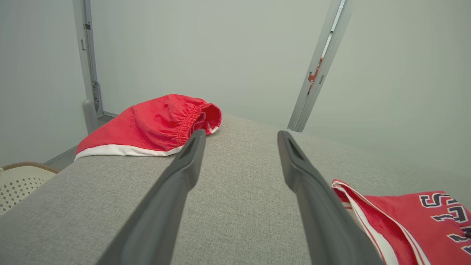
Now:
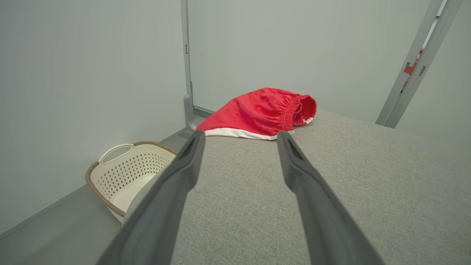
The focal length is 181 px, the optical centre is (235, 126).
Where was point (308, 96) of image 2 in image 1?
[211, 104]
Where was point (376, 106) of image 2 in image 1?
[287, 111]
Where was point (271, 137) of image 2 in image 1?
[165, 152]
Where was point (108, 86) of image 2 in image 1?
out of view
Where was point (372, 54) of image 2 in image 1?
[281, 63]
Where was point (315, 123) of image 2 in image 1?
[222, 132]
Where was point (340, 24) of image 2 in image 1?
[252, 33]
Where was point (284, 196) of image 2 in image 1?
hidden
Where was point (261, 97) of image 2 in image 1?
[164, 105]
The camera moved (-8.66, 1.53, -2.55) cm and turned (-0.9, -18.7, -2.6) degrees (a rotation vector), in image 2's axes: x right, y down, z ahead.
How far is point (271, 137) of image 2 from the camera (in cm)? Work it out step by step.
Match in image 1: (165, 152)
Lens distortion: small
Without the rotation = (165, 152) rotated by (0.9, 18.7, 2.6) degrees = (226, 146)
Shift in x = 226 − 271 = -45 px
Pixels from centre = 226 − 235 = -9 px
Depth = (focal length × move right − pixels from centre × move ahead) ÷ shift = (181 × (-8.66) − (-9) × (-2.55)) ÷ (-45) = (-1567.46 − 22.95) ÷ (-45) = -1590.41 ÷ (-45) = 35.3 cm
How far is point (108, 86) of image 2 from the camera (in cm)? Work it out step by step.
Match in image 1: out of view, so can't triangulate
Depth ≈ 53.8 cm
